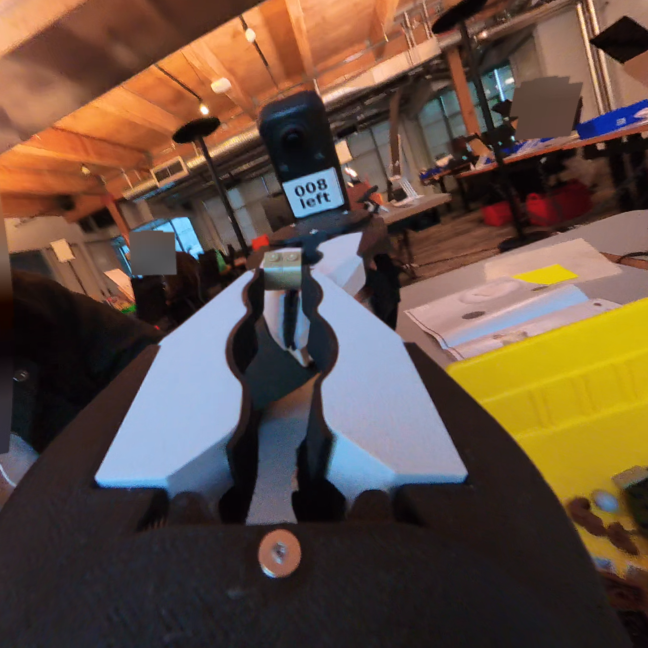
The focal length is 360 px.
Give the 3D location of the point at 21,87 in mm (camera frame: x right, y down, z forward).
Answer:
(-2649, -2082, 2759)

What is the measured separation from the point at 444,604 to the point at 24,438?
40.5 centimetres

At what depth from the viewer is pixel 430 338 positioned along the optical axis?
514 mm

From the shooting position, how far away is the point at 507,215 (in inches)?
171.09

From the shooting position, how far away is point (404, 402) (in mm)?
82

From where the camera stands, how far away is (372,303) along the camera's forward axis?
251mm

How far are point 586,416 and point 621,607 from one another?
0.086 m

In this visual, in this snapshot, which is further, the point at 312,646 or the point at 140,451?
the point at 140,451

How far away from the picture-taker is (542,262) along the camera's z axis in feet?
2.096

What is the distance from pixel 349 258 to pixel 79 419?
5.35 inches

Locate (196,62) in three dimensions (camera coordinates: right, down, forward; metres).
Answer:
(-1.560, -3.204, 4.047)

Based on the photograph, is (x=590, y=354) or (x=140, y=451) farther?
(x=590, y=354)

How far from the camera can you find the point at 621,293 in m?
0.447

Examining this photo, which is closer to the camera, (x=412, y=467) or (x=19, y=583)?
(x=19, y=583)

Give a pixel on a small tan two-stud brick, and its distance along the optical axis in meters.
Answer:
(282, 268), 0.142 meters

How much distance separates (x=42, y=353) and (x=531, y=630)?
44.4 cm

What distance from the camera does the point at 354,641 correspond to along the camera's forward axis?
4.6cm

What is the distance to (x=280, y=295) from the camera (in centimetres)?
15.5
